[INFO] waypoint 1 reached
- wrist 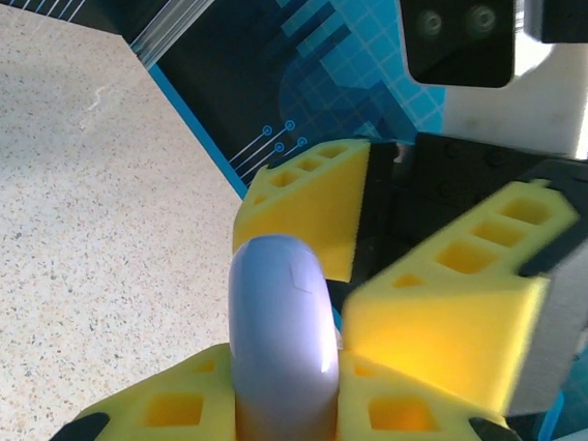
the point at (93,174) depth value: 434 mm
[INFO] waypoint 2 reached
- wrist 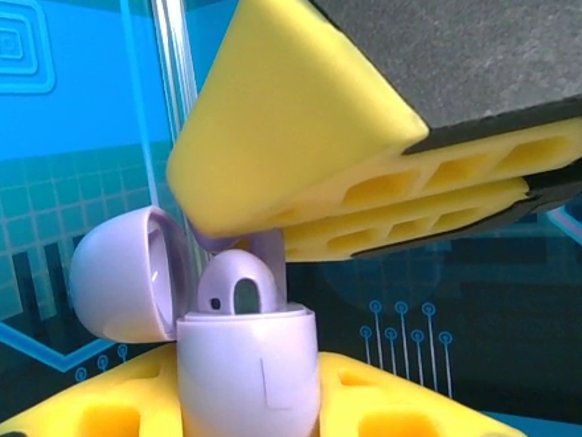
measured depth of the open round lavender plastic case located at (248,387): 65 mm
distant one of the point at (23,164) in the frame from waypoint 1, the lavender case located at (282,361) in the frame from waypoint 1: The point at (23,164) in the frame from waypoint 1
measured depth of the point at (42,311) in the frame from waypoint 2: 588 mm
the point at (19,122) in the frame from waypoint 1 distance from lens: 389 mm
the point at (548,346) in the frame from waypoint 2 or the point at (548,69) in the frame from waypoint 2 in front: The point at (548,69) in the frame from waypoint 2
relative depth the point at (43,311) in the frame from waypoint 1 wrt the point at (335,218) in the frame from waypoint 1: 156 mm
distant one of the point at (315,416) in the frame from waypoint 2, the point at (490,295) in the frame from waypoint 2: The point at (490,295) in the frame from waypoint 2
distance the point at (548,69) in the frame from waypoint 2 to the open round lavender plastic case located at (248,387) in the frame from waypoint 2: 54 mm
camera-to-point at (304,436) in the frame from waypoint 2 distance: 67 mm
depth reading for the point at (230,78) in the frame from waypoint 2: 75 mm
